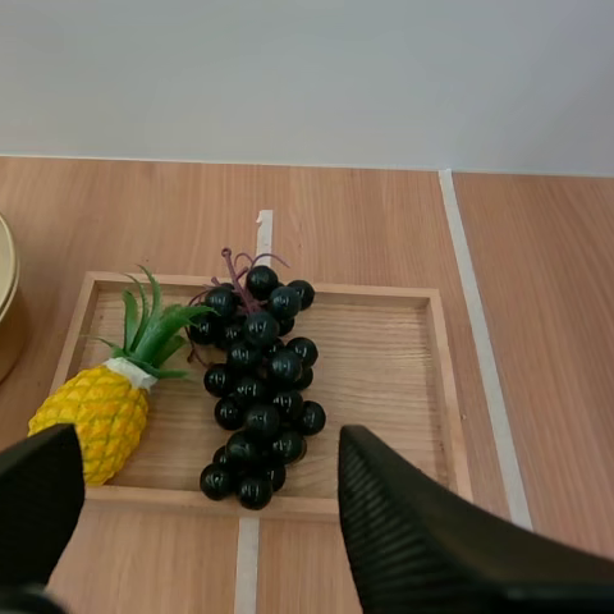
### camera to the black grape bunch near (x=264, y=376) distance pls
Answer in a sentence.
Along the camera's viewing axis, the black grape bunch near (x=264, y=376) is 29.6 centimeters out.

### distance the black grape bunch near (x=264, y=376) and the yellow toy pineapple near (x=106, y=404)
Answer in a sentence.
The vector from the black grape bunch near (x=264, y=376) to the yellow toy pineapple near (x=106, y=404) has a length of 9.1 centimeters.

